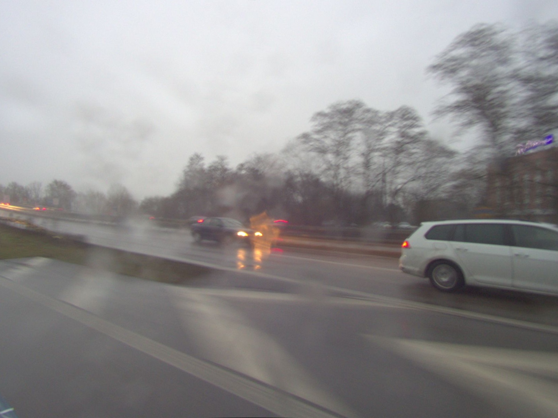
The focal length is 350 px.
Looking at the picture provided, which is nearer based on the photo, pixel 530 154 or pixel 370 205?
pixel 370 205

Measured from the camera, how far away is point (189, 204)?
68321 millimetres

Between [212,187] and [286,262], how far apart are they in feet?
192

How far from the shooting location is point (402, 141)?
4475 centimetres

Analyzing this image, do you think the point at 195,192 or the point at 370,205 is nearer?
the point at 370,205

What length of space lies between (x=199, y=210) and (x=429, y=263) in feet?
196

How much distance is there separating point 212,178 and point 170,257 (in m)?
56.9

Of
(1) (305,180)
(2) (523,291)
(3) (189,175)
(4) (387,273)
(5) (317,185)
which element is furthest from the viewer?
(3) (189,175)

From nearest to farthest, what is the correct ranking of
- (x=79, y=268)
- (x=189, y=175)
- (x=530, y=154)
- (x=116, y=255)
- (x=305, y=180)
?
(x=79, y=268) → (x=116, y=255) → (x=530, y=154) → (x=305, y=180) → (x=189, y=175)

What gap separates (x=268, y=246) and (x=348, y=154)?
103 ft

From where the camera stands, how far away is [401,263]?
24.8 ft

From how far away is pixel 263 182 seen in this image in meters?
59.3

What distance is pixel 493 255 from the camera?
21.5ft

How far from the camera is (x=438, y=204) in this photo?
1580 inches

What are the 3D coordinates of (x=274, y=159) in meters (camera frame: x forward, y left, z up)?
(60.43, 0.94, 8.44)

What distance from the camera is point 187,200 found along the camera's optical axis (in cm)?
6738

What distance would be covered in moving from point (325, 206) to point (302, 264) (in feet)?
101

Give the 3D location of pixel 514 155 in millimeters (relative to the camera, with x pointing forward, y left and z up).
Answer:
(28519, -18251, 4055)

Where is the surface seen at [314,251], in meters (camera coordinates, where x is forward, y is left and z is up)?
(17.24, -1.69, -2.02)

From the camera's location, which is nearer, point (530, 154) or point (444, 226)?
point (444, 226)

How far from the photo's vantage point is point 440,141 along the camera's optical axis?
44.6m

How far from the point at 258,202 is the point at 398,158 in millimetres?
19944

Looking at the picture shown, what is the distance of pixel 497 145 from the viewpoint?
28372 millimetres
